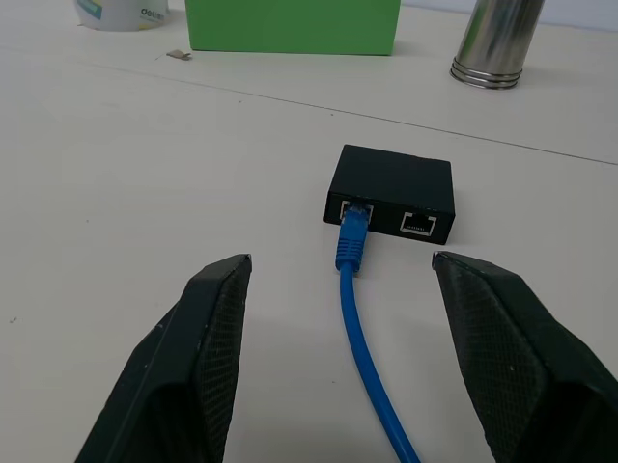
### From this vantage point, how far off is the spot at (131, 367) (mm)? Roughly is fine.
62 millimeters

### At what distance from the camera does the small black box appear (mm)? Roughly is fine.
174 millimeters

